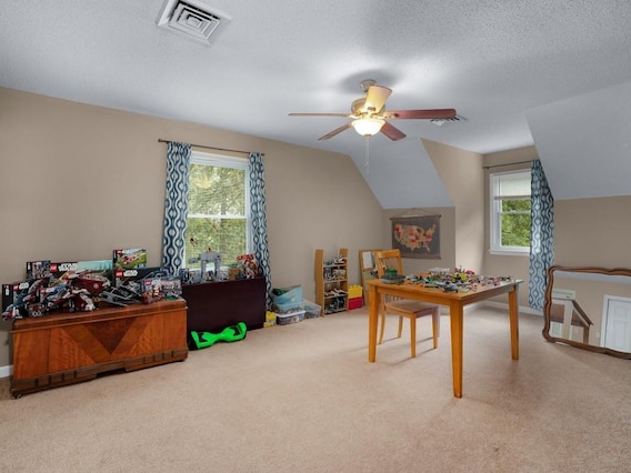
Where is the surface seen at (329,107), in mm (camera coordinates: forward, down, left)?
(3347, -1270, -138)

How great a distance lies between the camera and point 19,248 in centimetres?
301

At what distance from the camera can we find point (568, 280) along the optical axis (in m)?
3.84

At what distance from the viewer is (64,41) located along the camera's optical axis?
221cm

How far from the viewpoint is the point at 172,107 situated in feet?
11.2

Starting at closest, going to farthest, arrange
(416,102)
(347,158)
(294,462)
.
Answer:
(294,462) < (416,102) < (347,158)

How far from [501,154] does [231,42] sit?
4.48 m

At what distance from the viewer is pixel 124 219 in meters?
3.54

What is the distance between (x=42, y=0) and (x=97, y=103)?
5.41ft

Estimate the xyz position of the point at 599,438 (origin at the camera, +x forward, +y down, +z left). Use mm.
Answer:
(2008, 1194, -1682)

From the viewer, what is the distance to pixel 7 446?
78.1 inches

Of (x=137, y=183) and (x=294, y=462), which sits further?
(x=137, y=183)

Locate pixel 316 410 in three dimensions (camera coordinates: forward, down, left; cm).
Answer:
(234, 119, 0)

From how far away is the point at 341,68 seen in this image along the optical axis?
99.2 inches

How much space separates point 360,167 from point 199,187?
2.66m

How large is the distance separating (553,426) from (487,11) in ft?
8.20

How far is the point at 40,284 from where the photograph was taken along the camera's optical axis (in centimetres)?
282

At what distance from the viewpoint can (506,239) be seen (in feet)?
17.3

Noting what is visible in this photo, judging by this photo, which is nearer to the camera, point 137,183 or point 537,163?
point 137,183

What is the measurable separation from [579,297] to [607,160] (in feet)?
4.83

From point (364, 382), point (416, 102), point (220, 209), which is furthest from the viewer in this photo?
point (220, 209)

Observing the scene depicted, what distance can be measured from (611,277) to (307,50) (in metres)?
3.77

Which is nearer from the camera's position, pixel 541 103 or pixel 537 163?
pixel 541 103
